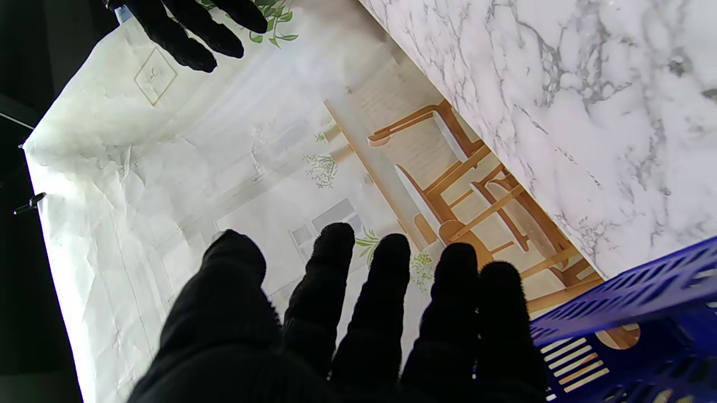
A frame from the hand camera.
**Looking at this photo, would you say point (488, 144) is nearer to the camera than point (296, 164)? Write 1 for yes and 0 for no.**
1

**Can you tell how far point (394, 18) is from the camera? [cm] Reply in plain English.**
51.0 centimetres from the camera.

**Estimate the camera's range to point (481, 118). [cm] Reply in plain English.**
I'd say 42.7 centimetres.

